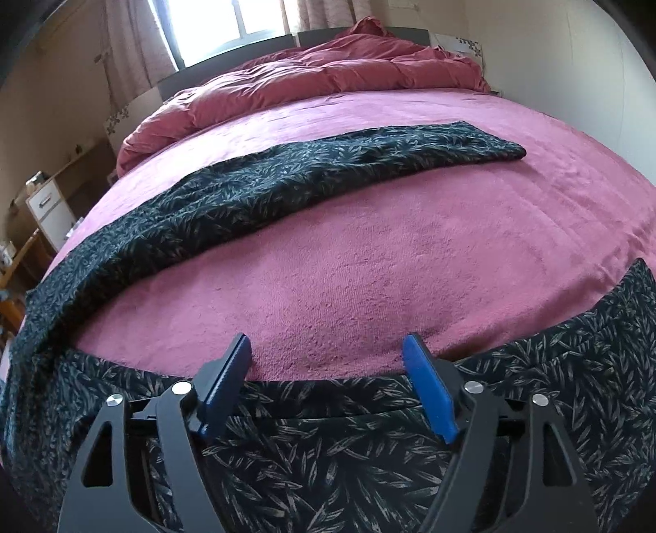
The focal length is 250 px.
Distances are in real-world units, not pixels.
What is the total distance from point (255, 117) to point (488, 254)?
72.5 cm

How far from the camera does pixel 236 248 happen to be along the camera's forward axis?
18.3 centimetres

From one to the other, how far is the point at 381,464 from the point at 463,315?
0.085 meters

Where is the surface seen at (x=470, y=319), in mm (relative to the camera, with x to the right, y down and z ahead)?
(75, 24, 118)

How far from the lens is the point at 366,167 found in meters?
0.215

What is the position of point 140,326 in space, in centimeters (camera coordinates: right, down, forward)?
(-13.9, 3.8, 14.6)

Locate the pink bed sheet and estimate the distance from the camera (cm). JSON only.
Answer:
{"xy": [369, 254], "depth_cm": 16.0}

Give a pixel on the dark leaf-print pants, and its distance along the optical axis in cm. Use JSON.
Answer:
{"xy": [286, 176], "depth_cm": 21.0}

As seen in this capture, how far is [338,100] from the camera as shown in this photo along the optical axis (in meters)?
0.602

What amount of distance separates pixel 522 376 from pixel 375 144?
0.250m

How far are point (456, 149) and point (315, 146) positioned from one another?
16.1 centimetres

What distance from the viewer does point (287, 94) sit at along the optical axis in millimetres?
725

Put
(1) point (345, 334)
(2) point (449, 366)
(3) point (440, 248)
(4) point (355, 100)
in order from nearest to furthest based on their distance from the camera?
1. (2) point (449, 366)
2. (1) point (345, 334)
3. (3) point (440, 248)
4. (4) point (355, 100)

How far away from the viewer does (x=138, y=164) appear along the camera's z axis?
70.6cm

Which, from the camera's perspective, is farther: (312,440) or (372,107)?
(372,107)

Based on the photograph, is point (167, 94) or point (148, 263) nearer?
point (148, 263)

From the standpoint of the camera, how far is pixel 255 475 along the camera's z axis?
7.7cm

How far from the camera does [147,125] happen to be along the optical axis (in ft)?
2.234

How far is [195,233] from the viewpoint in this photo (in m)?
0.180
